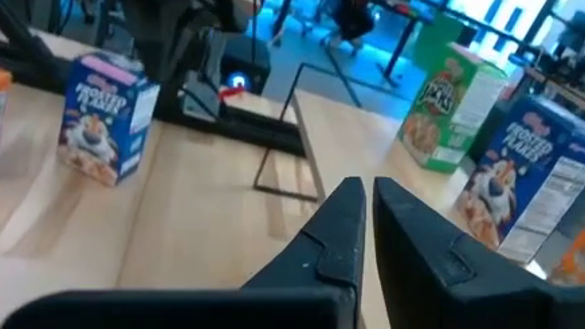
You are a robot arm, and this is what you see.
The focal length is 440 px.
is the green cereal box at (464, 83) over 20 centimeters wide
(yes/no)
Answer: No.
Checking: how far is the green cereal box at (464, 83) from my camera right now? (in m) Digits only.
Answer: 0.427
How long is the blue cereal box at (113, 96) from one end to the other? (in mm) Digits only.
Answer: 132
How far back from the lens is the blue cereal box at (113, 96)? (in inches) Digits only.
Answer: 16.7
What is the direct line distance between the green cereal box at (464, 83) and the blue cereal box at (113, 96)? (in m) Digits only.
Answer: 0.344
